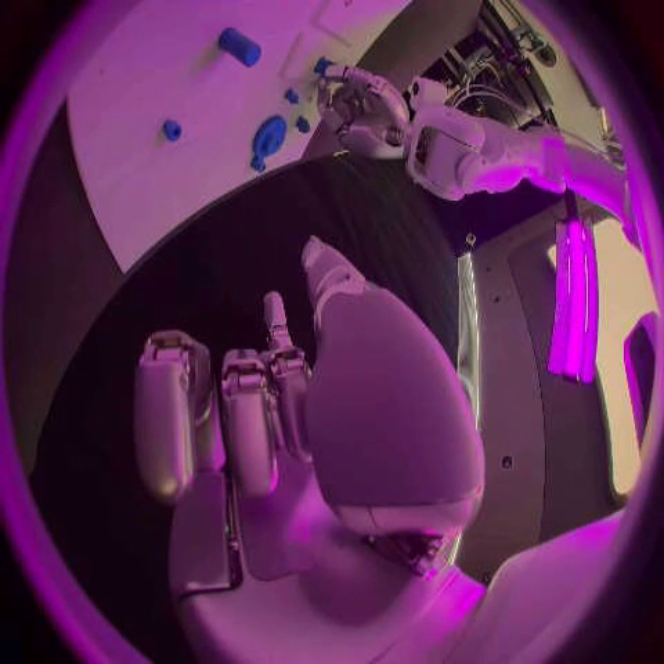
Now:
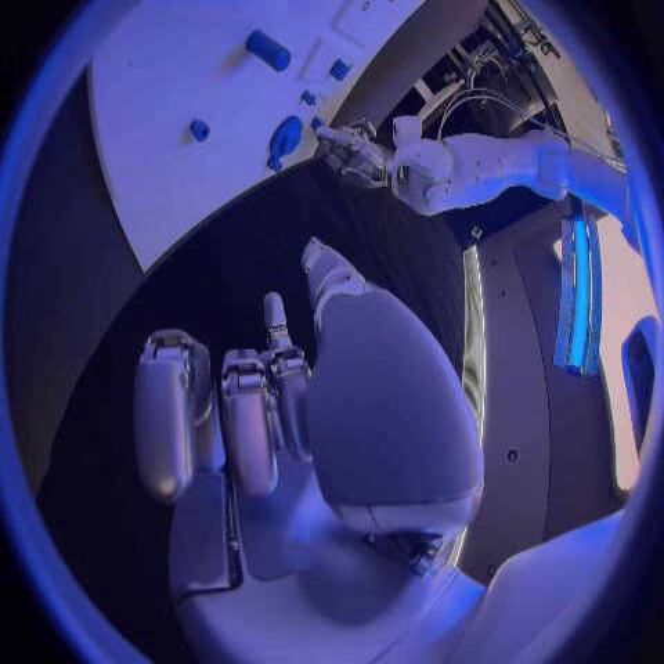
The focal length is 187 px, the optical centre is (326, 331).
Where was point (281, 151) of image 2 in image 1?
[265, 151]
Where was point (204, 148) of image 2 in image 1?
[181, 148]
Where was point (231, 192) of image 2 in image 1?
[214, 193]
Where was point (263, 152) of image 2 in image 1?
[246, 152]
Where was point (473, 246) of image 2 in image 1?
[468, 253]
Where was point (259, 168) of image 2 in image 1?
[242, 167]
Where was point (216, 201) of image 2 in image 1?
[198, 201]
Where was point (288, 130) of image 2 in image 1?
[271, 130]
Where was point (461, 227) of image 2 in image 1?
[456, 234]
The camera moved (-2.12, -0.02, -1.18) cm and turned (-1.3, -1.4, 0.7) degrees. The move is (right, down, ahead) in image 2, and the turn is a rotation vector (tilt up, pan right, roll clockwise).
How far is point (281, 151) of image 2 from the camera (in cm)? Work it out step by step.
Match in image 1: (265, 151)
Lens distortion: too large to triangulate
Depth: about 23.5 cm
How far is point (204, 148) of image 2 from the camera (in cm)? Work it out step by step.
Match in image 1: (181, 148)
Lens distortion: too large to triangulate
Depth: about 13.3 cm
